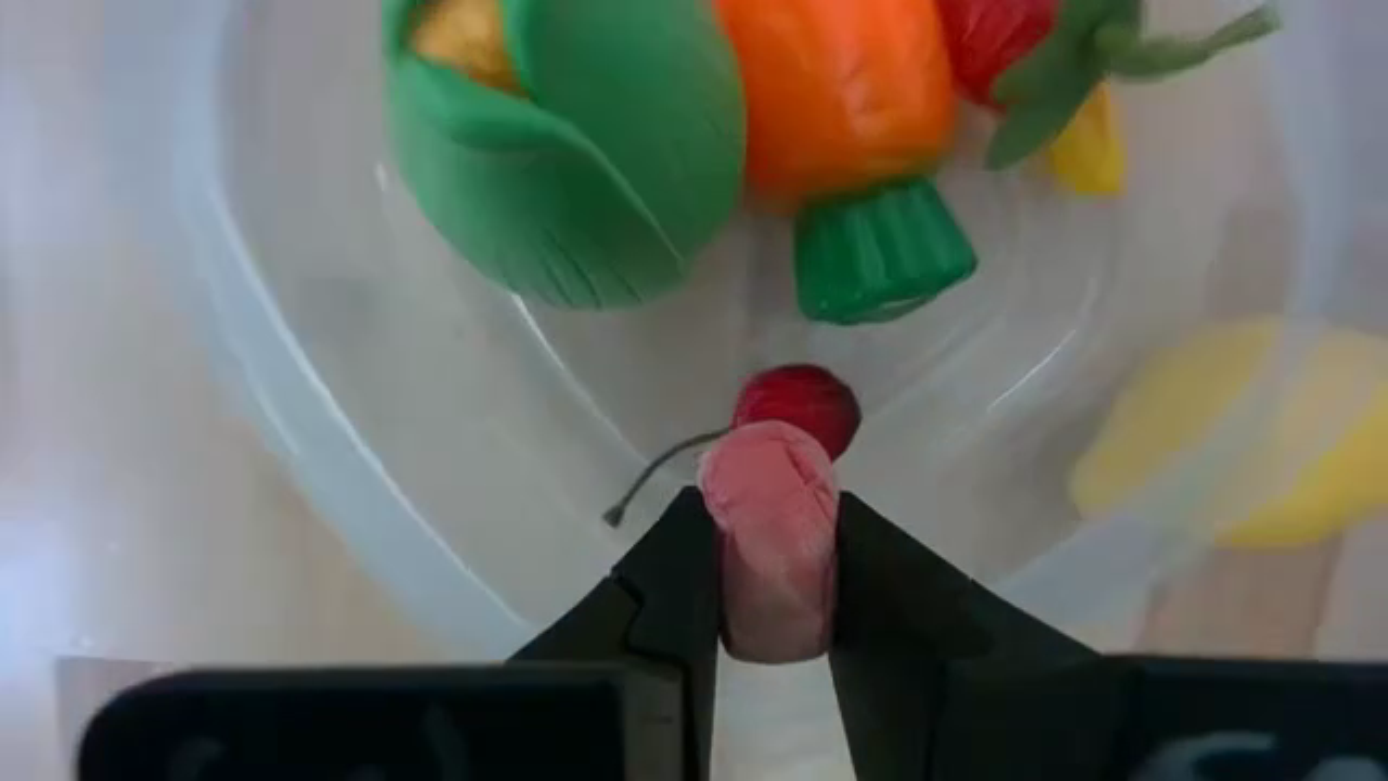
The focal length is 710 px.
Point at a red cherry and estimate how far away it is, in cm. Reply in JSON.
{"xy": [797, 406], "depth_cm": 15.6}
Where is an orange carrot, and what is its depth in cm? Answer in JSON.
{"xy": [836, 98], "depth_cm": 11.9}
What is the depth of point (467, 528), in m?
0.185
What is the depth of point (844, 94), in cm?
11.9
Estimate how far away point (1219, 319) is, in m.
0.180
